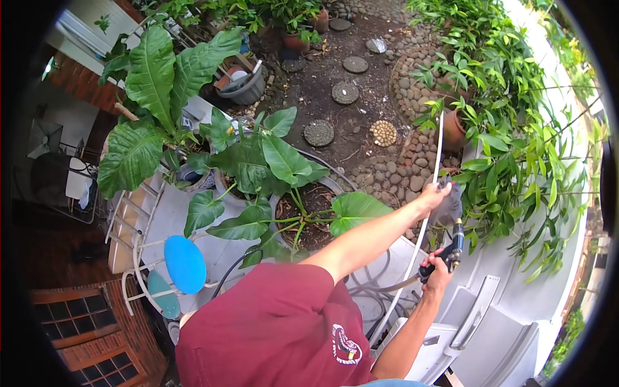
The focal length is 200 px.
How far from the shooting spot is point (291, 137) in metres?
1.78

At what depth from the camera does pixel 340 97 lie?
165.3cm

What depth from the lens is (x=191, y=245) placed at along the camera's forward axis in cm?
90.3

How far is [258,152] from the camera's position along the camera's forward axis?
98.1 cm

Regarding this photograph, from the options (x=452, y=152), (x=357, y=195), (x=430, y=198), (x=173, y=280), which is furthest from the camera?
(x=452, y=152)

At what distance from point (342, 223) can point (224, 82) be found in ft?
4.94

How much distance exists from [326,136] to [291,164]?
3.031 feet

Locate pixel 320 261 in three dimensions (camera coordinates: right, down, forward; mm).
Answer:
(12, 126, 322)

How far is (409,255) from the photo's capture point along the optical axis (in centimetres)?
118.9

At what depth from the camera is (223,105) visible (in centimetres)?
165.1

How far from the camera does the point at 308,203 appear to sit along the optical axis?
1.05m

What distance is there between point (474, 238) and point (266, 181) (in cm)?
101.8

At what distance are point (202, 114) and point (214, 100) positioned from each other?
0.700ft

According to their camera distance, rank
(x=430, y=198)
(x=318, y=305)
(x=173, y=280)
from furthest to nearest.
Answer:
1. (x=173, y=280)
2. (x=430, y=198)
3. (x=318, y=305)

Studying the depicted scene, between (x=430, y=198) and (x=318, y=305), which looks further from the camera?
(x=430, y=198)

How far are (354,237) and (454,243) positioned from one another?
24.0 centimetres

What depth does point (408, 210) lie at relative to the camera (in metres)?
0.41

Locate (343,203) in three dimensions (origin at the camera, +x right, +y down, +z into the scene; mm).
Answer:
(104, 56, 666)

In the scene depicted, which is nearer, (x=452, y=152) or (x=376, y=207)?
(x=376, y=207)

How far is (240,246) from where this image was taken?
1356 millimetres

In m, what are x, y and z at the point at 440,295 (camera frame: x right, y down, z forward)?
(0.278, 0.237, 0.319)

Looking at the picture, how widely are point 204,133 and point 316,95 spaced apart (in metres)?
1.12
